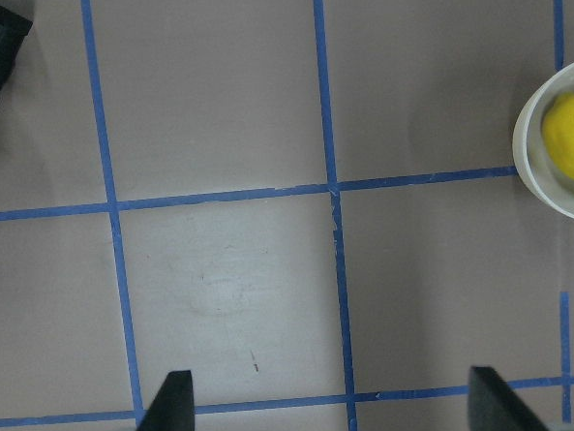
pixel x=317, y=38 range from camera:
467mm
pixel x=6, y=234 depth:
500mm
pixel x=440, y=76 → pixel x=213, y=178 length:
263mm
